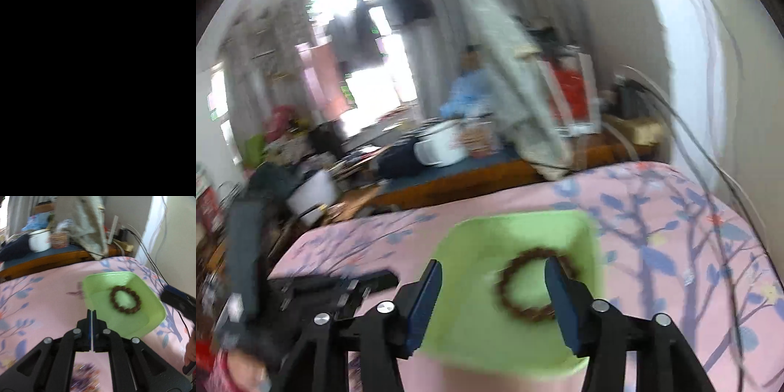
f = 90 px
depth at the pink floral bedspread located at (29, 301)	7.7 inches
camera-to-green tray located at (154, 316) distance	7.9 inches
shallower of the spot at (91, 252) and the spot at (95, 280)	the spot at (95, 280)
3D distance between the spot at (91, 252) and the spot at (86, 308)	9.6 inches
